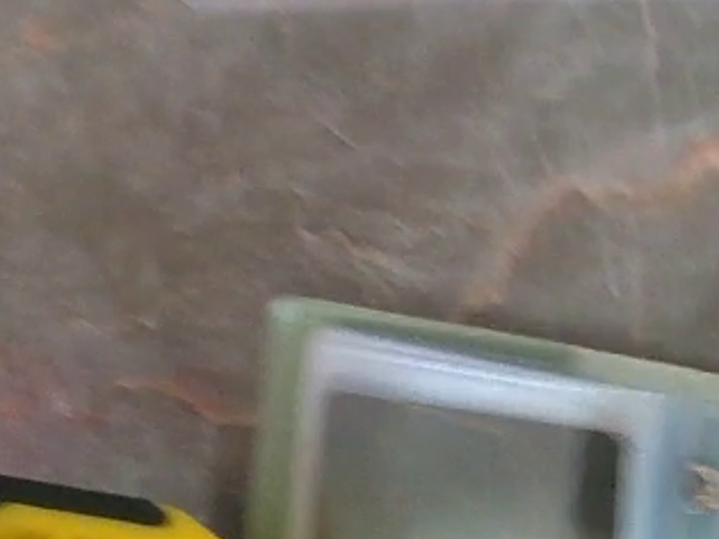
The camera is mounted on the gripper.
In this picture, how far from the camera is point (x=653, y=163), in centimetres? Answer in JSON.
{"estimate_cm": 13.1}
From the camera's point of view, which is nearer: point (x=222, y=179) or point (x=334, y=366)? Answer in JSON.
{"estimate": "point (x=334, y=366)"}
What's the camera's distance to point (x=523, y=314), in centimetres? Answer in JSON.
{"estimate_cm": 14.3}
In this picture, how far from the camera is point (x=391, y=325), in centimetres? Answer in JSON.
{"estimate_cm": 16.0}
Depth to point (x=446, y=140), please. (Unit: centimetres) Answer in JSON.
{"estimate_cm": 15.6}
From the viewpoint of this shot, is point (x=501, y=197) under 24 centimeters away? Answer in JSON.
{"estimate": true}
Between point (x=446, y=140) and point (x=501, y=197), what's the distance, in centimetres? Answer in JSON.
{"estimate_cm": 1.6}
